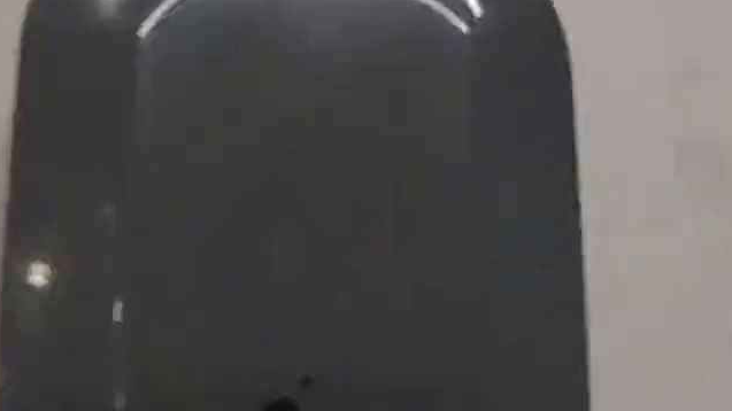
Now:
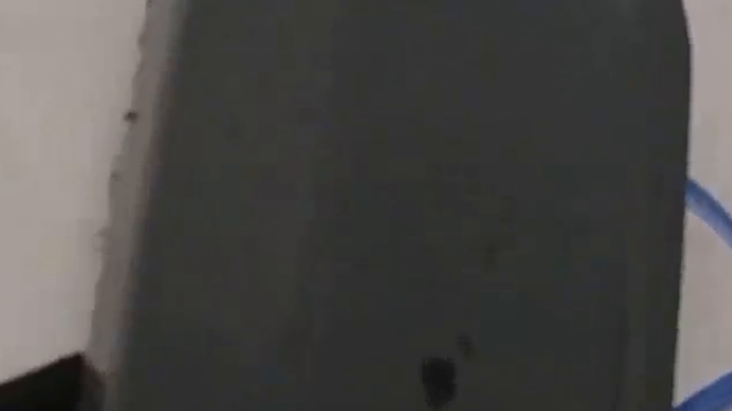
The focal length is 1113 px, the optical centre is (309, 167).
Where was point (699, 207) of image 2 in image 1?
out of view
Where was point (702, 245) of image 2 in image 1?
out of view
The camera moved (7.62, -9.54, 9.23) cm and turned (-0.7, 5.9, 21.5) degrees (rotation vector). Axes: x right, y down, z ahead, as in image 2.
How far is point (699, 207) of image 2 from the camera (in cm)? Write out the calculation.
Same point in image 1: out of view, so can't triangulate
Depth by eye: about 13.9 cm
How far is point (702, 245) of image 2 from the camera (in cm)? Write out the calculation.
Same point in image 1: out of view, so can't triangulate
Depth by eye: about 13.9 cm
